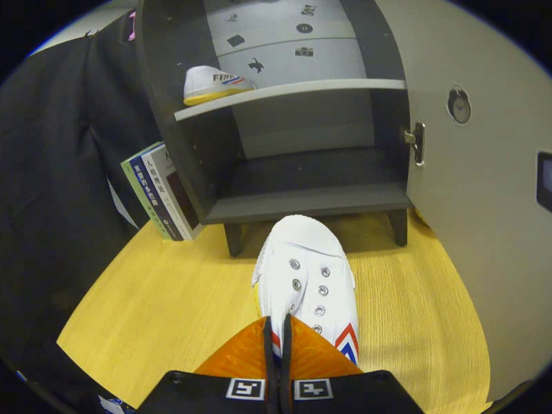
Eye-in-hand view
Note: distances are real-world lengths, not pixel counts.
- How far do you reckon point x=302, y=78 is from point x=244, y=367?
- It's about 55.2 centimeters.
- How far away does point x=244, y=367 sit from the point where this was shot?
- Looks like 7.2 centimeters.
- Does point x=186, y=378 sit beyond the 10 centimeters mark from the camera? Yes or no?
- no
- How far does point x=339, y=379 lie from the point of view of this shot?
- It's 5.4 centimeters away.
